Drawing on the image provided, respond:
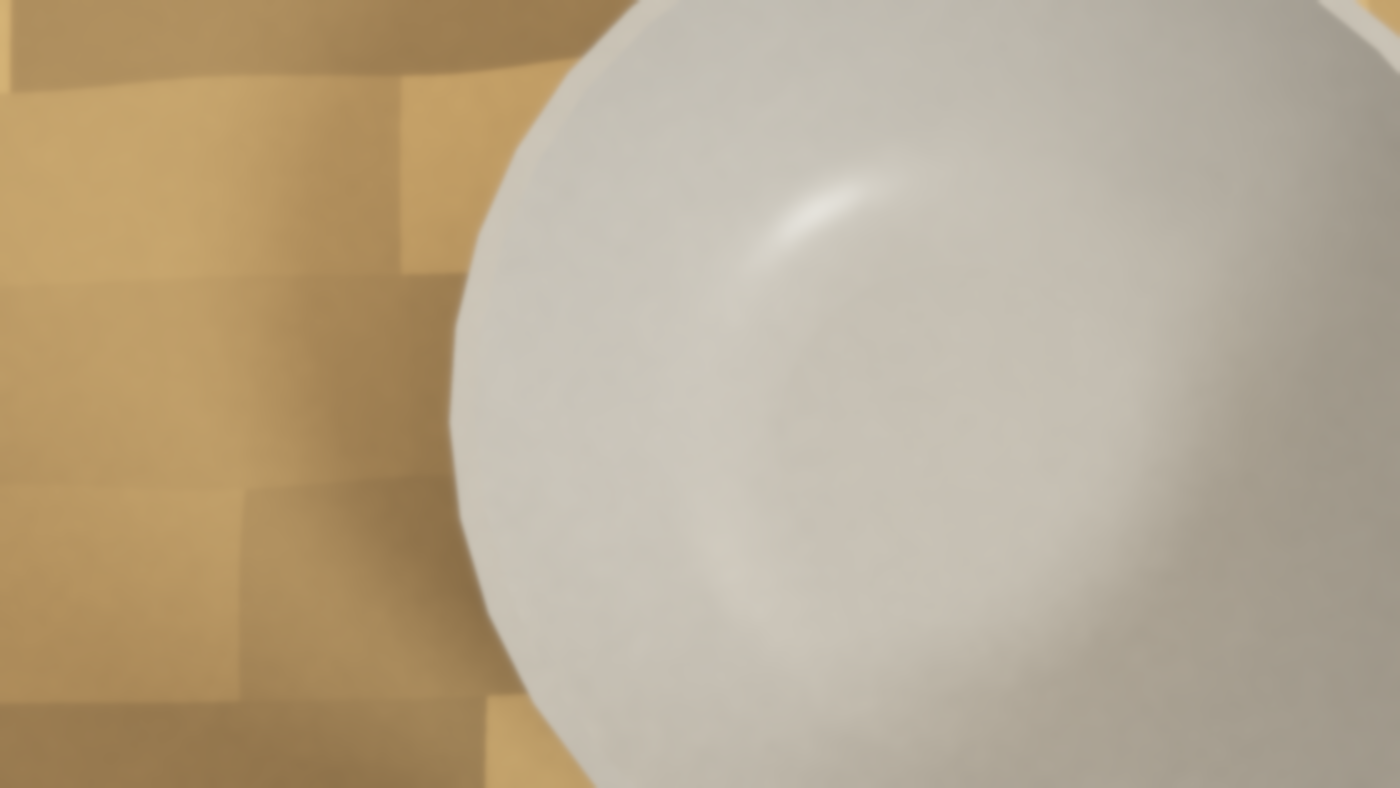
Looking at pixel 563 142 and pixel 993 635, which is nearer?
pixel 563 142

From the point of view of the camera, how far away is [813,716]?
0.739ft

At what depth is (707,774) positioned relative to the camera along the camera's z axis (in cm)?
20.8

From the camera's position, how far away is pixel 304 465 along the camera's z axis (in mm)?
242

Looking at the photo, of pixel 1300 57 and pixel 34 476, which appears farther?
pixel 34 476

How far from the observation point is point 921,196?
0.243 m

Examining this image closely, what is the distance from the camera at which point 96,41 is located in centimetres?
25.3

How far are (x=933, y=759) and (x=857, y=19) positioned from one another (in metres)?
0.098

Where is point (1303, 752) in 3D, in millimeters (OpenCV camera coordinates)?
(74, 44, 209)

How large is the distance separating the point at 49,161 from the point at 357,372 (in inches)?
2.19

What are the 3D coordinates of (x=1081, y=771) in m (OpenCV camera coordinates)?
(0.049, 0.049, 0.221)

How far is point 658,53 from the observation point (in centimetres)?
21.3

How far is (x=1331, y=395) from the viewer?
227mm

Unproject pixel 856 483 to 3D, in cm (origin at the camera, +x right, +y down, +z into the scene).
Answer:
(2.2, 1.2, 23.7)

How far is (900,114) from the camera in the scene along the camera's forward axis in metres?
0.237

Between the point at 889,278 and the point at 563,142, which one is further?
the point at 889,278

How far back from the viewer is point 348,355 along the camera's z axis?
0.245 metres

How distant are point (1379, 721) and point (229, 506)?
15.3cm

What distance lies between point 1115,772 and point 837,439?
0.057 metres

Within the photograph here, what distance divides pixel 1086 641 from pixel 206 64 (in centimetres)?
15.1

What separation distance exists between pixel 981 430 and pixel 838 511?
0.90 inches
